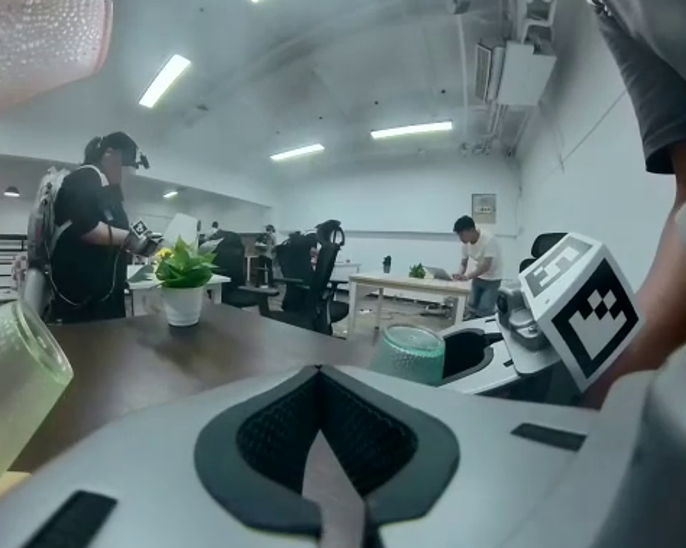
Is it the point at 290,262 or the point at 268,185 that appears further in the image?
the point at 268,185

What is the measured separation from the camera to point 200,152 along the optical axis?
3594mm

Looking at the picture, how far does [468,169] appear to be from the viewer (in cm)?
397.4

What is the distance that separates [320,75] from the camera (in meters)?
2.436

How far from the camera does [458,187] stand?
410.9cm

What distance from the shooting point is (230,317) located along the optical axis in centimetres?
56.7

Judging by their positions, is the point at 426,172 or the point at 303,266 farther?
the point at 426,172

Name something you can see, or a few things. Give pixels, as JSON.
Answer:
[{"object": "pink cup", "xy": [16, 42]}]

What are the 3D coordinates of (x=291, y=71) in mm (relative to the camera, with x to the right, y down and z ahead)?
(-644, -2881, 2335)

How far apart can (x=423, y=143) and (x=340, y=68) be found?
2418 mm

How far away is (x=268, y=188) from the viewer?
546.2cm

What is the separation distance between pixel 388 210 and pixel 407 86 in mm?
2538

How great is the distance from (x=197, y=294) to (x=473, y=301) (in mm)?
2902

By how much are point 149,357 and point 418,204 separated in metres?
4.887

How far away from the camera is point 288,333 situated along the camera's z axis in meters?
0.520

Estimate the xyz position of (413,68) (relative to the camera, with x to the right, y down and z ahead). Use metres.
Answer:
(1.038, -2.728, 2.227)

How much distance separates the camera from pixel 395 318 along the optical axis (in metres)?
3.505

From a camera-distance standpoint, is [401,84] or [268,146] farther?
[268,146]
